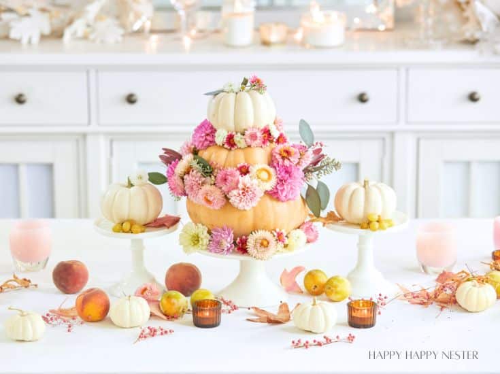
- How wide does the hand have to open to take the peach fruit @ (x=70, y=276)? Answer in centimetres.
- 7.1 cm
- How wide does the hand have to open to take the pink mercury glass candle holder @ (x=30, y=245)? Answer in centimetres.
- 8.8 cm
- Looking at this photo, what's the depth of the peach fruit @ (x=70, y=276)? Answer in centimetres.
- 263.4 cm
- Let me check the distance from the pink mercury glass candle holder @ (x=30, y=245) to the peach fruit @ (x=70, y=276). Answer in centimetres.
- 21.3 cm
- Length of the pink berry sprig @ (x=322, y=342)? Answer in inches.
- 4.4 in
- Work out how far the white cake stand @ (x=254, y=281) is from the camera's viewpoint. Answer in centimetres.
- 259.1 cm
